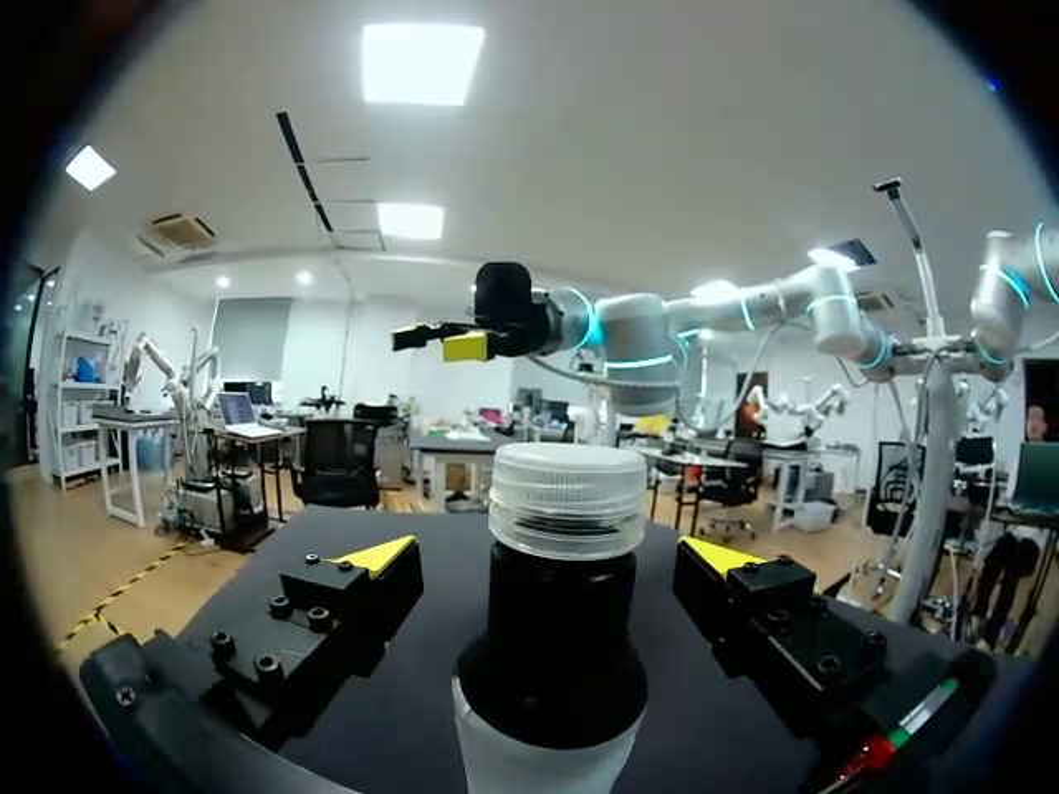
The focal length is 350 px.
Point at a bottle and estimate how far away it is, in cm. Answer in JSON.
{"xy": [568, 546], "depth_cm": 7.6}
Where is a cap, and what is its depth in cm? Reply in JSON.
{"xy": [565, 500], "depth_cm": 7.7}
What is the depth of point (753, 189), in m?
1.742
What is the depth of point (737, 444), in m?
3.380
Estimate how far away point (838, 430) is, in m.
3.696
